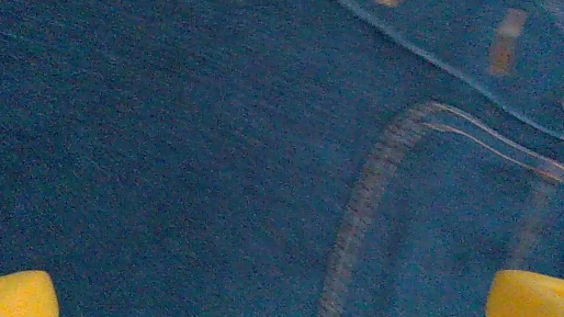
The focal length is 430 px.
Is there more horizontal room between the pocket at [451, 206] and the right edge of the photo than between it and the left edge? no
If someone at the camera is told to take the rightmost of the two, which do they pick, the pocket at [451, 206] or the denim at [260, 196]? the pocket
